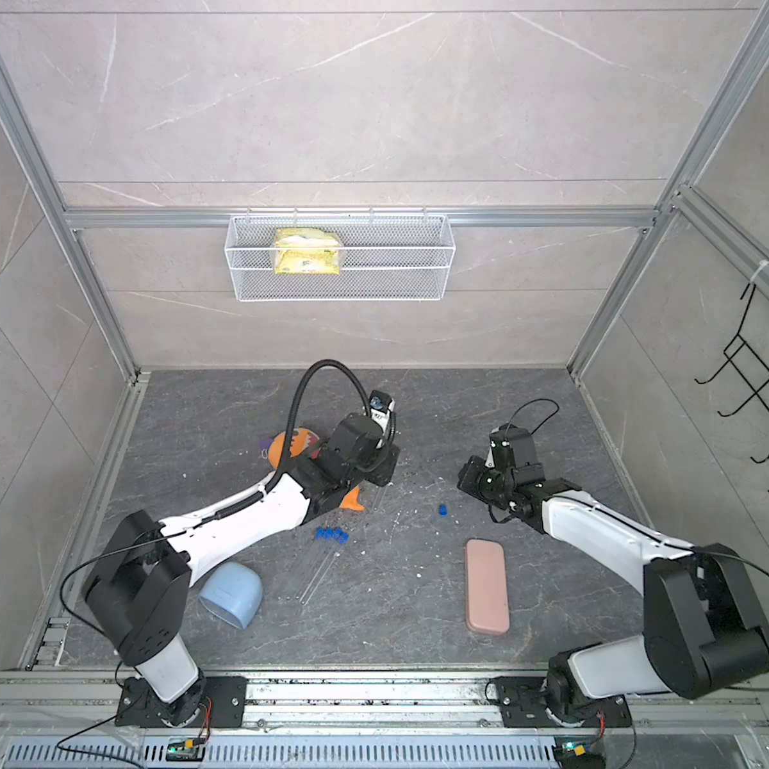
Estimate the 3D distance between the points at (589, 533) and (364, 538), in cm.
45.7
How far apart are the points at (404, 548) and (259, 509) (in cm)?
47.4
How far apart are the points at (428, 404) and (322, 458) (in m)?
0.577
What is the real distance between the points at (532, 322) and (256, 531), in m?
0.935
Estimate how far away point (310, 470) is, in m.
0.622
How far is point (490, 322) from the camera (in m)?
1.152
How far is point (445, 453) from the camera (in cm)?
106.8
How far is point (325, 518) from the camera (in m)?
0.967
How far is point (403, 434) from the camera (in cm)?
110.1
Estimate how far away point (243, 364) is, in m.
1.273
